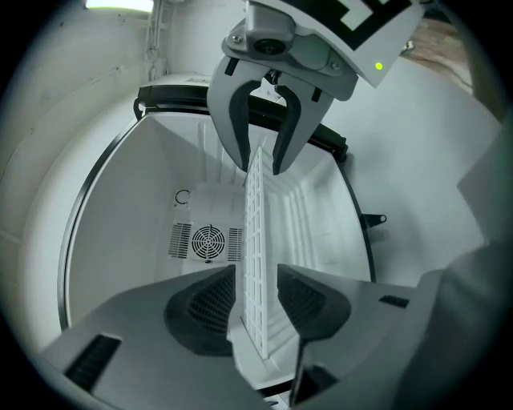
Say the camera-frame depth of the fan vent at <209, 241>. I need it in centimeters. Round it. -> 31 centimeters
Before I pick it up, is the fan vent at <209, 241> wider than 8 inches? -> no
